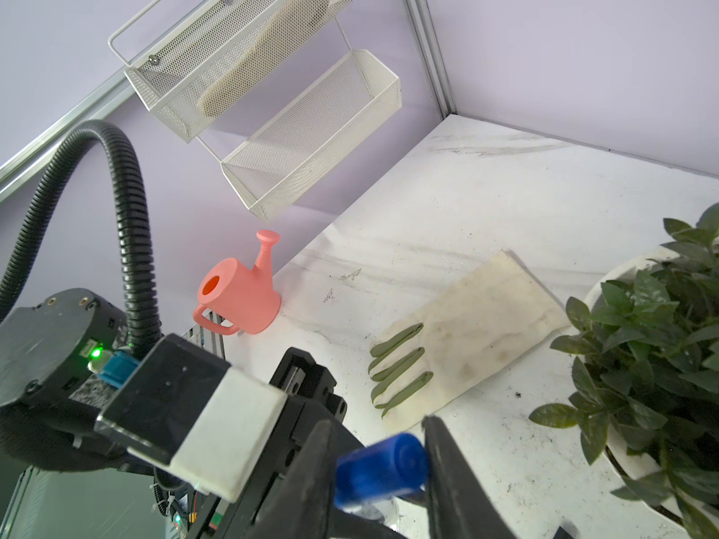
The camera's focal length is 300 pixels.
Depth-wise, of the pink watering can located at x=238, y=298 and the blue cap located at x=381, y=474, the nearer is the blue cap.
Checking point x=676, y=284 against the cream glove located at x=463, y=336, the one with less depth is point x=676, y=284.
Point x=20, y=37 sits forty-one centimetres from the camera.
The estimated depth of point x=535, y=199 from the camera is forty-five centimetres.
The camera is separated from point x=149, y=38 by forty-five centimetres.
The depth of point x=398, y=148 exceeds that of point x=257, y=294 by fifteen centimetres.
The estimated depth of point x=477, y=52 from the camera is fifty-five centimetres.
